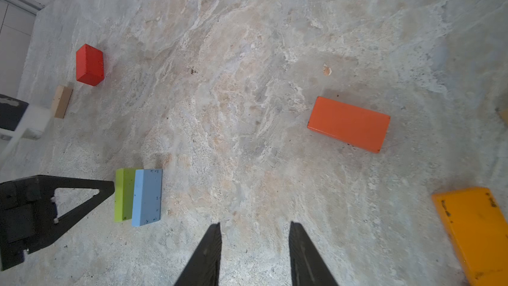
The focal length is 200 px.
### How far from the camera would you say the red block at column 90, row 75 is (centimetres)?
Depth: 35.0 cm.

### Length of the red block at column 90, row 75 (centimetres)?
Best guess, 6.6 cm.

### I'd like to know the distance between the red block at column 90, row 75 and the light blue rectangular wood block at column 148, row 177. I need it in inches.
They're about 9.1 in apart.

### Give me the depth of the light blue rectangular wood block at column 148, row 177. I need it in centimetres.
It's roughly 24.9 cm from the lens.

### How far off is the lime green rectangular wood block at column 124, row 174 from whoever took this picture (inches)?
Estimated at 10.2 in.

